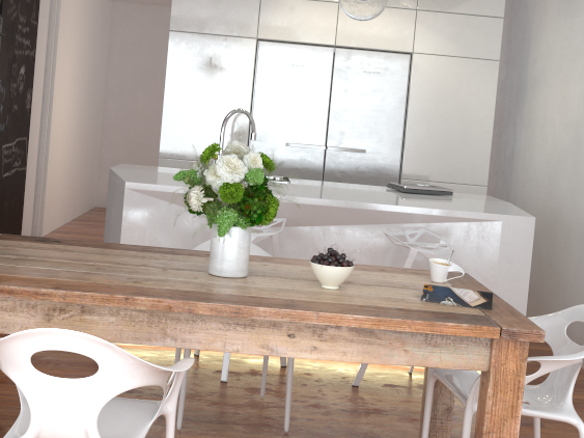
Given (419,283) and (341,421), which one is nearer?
(419,283)

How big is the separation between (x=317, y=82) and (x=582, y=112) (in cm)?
189

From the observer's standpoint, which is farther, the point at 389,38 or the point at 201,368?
the point at 389,38

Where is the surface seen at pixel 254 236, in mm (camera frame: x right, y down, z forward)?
(-181, 81, 4461)

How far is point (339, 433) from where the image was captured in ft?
12.6

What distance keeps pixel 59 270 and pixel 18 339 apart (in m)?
0.61

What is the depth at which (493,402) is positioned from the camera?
2.68 m

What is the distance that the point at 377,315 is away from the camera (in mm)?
2627

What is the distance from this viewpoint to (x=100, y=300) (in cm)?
256

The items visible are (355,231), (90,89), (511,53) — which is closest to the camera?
(355,231)

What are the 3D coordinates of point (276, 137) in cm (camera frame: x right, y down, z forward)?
(-11, -59, 663)

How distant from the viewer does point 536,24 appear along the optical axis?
6648mm

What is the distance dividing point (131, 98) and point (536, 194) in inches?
239

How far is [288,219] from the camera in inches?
190

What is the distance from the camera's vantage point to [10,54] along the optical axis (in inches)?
262

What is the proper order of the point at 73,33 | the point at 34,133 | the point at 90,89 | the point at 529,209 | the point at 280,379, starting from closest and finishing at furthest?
the point at 280,379, the point at 529,209, the point at 34,133, the point at 73,33, the point at 90,89

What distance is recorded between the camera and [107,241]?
5.10 m

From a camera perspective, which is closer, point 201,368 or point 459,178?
point 201,368

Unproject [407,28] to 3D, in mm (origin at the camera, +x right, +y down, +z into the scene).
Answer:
(831, -1372, 6569)

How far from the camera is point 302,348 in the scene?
265 cm

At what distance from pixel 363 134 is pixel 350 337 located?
4.12 metres

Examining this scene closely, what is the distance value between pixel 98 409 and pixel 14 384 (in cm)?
192

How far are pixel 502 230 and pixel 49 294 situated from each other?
2.86 metres
